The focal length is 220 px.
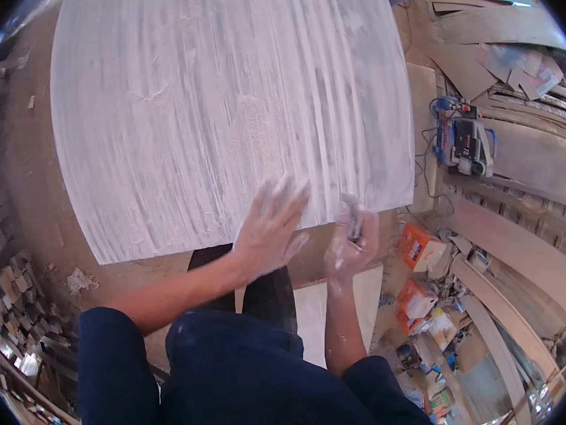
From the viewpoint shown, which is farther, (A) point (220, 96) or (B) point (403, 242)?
(B) point (403, 242)

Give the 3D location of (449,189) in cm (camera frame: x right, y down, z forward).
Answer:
(119.6, -16.8, 122.2)

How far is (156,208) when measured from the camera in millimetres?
342

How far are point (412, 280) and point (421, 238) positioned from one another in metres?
0.495

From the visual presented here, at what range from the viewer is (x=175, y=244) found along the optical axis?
37.2 cm

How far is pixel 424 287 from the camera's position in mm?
1520

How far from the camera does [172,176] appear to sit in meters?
0.324

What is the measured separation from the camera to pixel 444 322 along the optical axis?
1.381 metres

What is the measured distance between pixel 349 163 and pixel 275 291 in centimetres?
39.0

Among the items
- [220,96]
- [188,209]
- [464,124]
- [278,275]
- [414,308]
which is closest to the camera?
[220,96]

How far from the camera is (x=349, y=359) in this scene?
31.8 centimetres

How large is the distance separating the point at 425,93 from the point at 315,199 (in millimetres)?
1221

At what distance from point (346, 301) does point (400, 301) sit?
164.2 centimetres

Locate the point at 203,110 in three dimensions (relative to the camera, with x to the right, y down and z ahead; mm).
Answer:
(-121, -155, 290)

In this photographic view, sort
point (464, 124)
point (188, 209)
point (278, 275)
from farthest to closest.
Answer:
point (464, 124) > point (278, 275) > point (188, 209)

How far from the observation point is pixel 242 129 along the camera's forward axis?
0.312 m

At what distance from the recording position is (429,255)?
1.167 meters

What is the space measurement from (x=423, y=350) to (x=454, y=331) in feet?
1.912

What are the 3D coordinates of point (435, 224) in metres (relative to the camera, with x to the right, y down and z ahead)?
(1.145, 0.091, 1.335)

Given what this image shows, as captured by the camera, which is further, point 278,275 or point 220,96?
point 278,275

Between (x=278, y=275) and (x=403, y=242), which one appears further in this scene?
(x=403, y=242)

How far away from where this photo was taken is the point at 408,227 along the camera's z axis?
1.318 m

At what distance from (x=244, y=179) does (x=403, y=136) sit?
0.300 m
